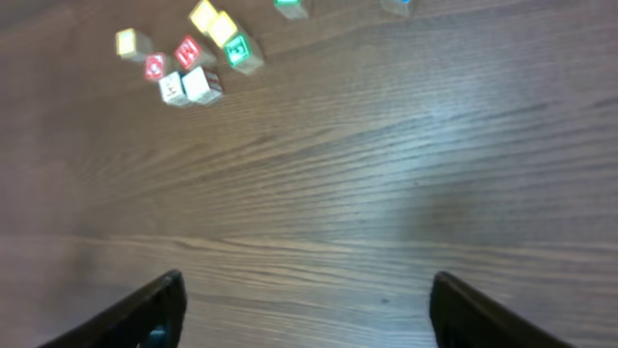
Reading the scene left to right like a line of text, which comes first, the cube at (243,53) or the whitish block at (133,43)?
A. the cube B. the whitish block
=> B. the whitish block
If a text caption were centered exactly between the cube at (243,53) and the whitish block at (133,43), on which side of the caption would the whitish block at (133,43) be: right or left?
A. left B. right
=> A. left
